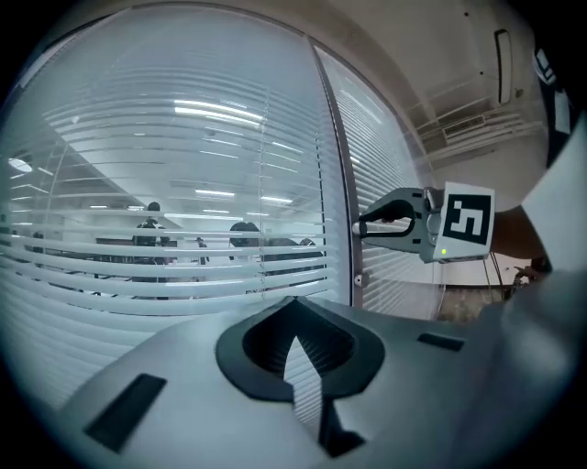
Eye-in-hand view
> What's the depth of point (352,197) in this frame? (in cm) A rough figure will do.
Roughly 27 cm from the viewpoint.
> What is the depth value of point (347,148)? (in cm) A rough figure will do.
It's roughly 30 cm from the lens.
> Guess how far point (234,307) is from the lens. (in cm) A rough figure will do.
The camera is 14 cm from point (234,307).
